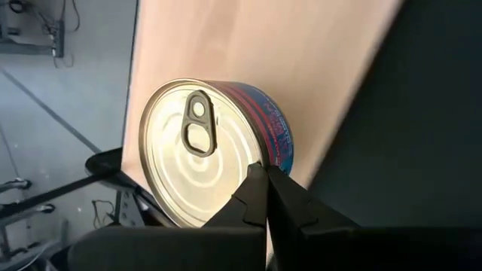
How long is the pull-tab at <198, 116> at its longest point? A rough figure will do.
That's around 3 centimeters.
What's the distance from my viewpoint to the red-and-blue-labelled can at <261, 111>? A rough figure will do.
Around 12 centimeters.
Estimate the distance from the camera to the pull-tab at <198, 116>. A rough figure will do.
12 centimeters or so.
